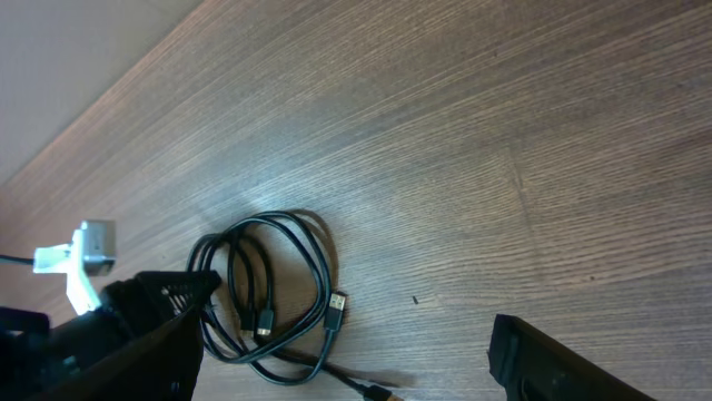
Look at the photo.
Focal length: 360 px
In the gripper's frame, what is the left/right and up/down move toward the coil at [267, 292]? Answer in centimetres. 8.4 cm left and 15.6 cm down
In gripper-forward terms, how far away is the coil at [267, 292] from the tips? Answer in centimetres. 20.9 cm
